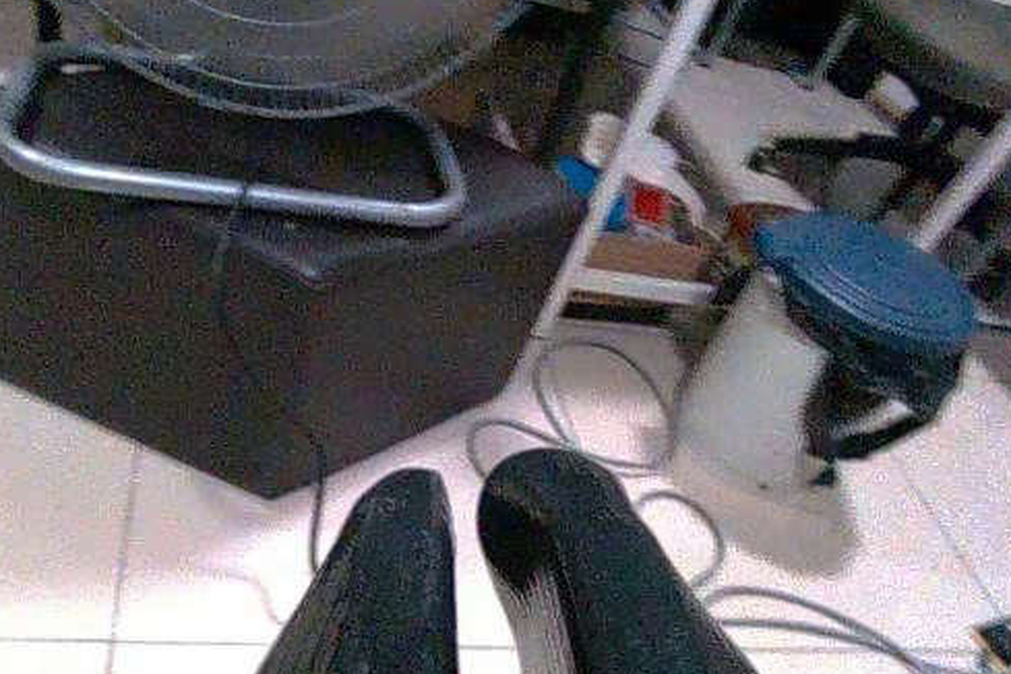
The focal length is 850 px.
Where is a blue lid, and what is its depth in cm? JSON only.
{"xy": [867, 284], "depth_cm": 95.3}
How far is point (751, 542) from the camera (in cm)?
108.0
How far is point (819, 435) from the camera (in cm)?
101.5
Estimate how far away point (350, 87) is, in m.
0.706
